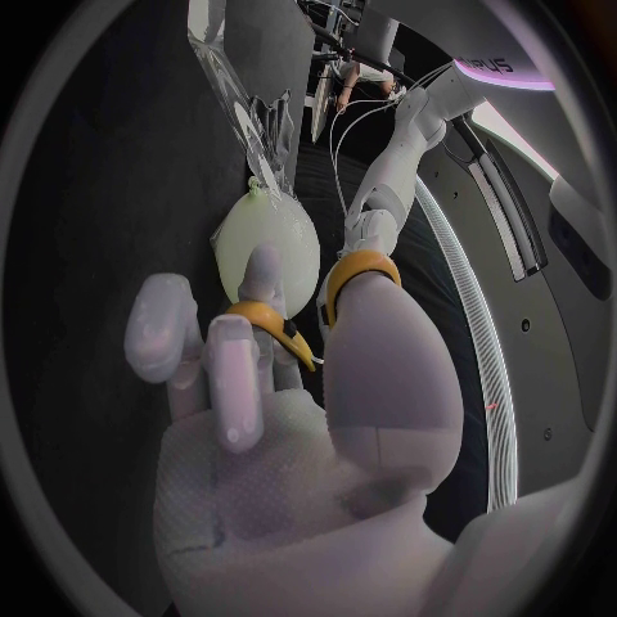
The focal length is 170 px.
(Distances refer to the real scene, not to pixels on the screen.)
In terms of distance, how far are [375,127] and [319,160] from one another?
39.51 inches

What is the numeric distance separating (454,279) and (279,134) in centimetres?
183.8

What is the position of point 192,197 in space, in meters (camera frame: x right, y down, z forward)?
(-0.127, -0.101, 0.159)

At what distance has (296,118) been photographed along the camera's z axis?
0.451 meters

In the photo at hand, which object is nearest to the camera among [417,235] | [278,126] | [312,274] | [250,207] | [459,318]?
[250,207]

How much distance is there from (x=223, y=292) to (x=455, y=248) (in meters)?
2.030

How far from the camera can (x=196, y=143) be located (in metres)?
0.135

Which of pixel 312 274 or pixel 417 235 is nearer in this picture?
pixel 312 274

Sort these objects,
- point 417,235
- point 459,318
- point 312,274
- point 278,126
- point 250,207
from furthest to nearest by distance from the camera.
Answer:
point 417,235, point 459,318, point 278,126, point 312,274, point 250,207

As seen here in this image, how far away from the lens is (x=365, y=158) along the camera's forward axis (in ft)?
6.841

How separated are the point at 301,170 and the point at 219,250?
5.667 ft

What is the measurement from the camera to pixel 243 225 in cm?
18.6

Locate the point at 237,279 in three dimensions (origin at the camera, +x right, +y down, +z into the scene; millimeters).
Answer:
(-81, -27, 203)

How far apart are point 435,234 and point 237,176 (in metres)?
2.205

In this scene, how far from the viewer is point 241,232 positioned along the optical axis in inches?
7.40

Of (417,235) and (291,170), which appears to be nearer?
(291,170)

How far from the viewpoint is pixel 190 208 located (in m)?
0.163

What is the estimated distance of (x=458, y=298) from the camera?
123.0 cm

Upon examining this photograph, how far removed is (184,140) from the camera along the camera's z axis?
11.8cm

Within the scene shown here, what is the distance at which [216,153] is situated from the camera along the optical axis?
0.175 meters

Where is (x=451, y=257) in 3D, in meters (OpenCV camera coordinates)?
(1.525, -0.409, 1.364)

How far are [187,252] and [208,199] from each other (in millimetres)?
65

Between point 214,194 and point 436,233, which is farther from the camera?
point 436,233
